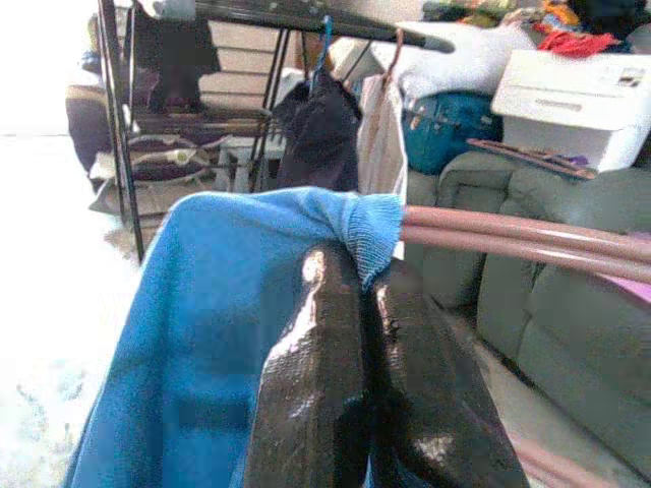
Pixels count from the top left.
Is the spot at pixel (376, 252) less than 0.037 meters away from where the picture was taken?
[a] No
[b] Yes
a
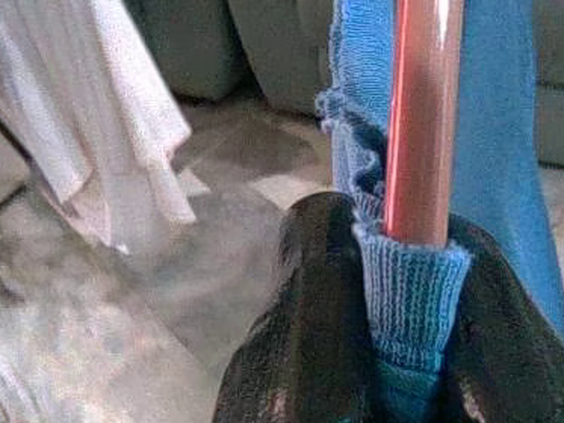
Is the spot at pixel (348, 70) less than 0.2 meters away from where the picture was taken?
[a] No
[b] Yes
b
